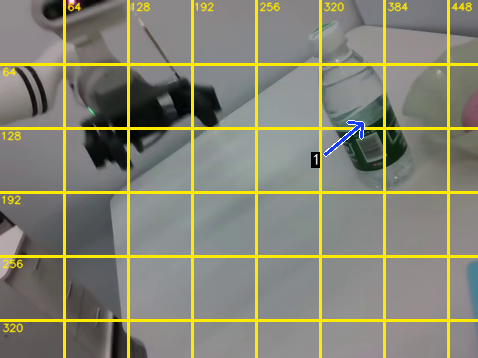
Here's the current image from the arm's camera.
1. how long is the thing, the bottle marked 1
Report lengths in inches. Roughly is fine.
7 in
